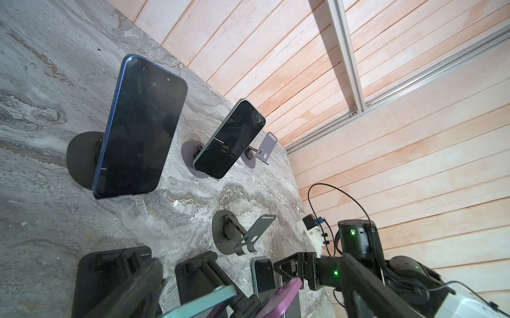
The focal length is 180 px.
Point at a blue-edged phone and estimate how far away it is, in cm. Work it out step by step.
Pixel: (151, 91)
Edge pixels: (125, 194), (157, 65)
Span in the image = sqrt((157 - 125)**2 + (194 - 65)**2) = 133 px
True span ~ 13.9 cm
Depth = focal length * true span / span in the image = 180 * 13.9 / 133 = 18.8 cm
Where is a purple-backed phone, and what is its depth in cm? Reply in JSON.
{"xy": [280, 300], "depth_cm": 18.0}
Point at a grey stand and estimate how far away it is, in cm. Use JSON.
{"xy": [231, 236], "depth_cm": 35.1}
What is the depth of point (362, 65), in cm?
60.6
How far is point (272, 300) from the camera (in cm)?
20.7
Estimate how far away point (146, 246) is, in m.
0.224
